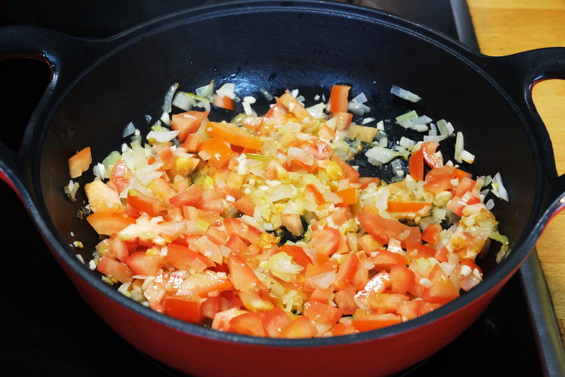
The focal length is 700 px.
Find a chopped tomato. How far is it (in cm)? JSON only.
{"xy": [387, 228], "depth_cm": 36.4}
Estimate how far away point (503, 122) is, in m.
0.36
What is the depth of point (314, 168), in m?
0.40
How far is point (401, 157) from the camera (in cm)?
41.3
